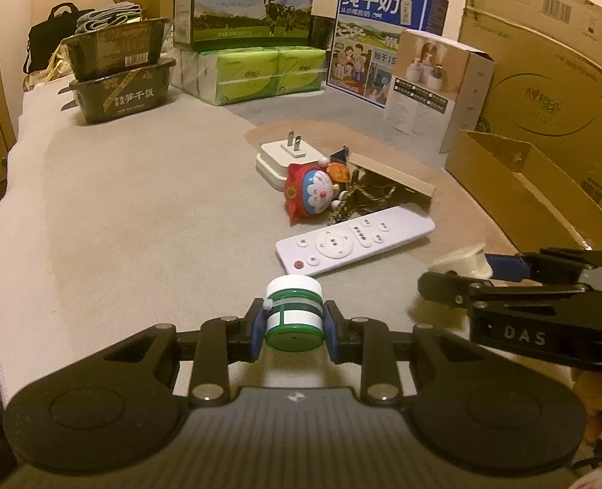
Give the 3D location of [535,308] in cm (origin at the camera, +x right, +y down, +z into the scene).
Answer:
(10.7, 3.0, 10.3)

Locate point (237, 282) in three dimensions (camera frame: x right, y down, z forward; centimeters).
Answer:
(-4.6, 2.8, 21.4)

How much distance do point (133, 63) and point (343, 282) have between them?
0.489 metres

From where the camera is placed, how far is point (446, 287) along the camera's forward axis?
150mm

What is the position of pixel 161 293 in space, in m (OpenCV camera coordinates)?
(-0.100, 0.036, 0.197)

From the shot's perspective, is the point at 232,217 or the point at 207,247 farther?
the point at 232,217

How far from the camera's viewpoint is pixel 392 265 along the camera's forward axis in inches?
9.61

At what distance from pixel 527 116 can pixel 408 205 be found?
0.376 m

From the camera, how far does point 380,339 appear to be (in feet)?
0.291

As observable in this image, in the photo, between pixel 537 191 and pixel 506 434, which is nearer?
pixel 506 434

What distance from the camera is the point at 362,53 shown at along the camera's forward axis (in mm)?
532

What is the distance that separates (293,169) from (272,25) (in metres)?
0.436

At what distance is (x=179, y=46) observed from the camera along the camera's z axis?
44.8 centimetres

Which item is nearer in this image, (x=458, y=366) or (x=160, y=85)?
(x=458, y=366)

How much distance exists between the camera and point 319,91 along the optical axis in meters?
0.589

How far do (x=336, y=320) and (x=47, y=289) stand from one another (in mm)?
229

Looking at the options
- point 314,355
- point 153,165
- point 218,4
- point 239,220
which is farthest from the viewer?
point 218,4

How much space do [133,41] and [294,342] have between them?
513mm

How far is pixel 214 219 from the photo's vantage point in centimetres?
26.0

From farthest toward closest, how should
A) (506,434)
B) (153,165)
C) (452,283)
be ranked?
(153,165), (452,283), (506,434)

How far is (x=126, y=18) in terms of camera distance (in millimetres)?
707

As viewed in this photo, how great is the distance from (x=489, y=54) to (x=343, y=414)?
60.3 centimetres

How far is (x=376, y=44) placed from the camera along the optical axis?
494mm
